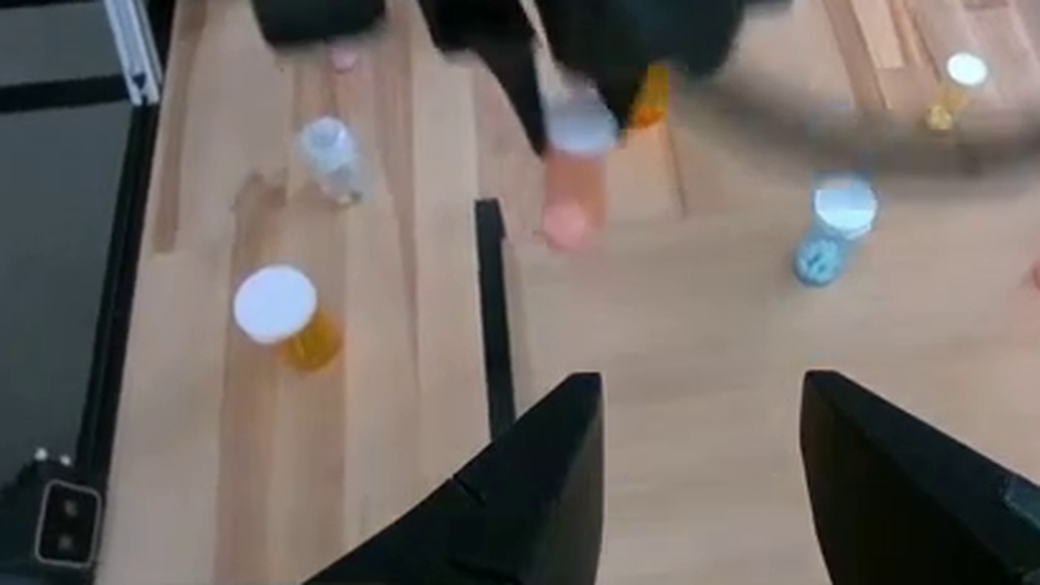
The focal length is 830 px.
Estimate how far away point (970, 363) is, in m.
0.378
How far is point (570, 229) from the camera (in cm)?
34.5
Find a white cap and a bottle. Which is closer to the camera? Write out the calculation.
White cap: pixel (274, 305), depth: about 47.3 cm
Bottle: pixel (841, 196), depth: about 34.3 cm
Depths: 34.3 < 47.3
Closer: bottle
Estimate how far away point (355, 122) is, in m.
0.607
